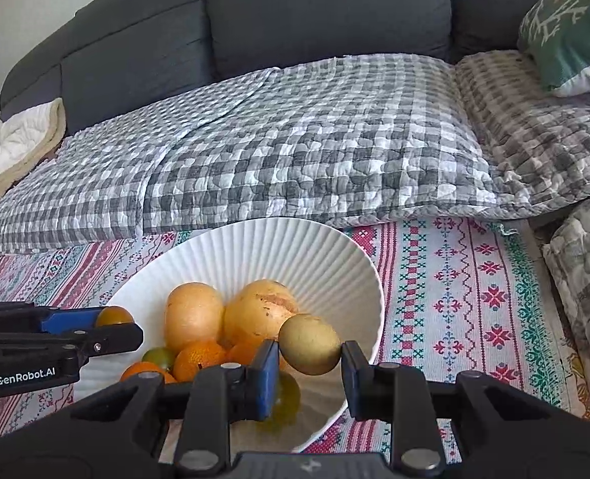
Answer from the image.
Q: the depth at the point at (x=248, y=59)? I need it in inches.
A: approx. 31.2 in
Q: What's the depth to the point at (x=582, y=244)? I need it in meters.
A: approx. 0.188 m
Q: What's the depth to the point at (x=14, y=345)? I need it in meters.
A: approx. 0.143 m
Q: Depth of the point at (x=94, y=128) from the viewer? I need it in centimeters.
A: approx. 92.6 cm
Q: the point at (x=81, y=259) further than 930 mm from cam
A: no
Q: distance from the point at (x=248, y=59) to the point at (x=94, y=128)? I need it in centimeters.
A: approx. 48.5 cm
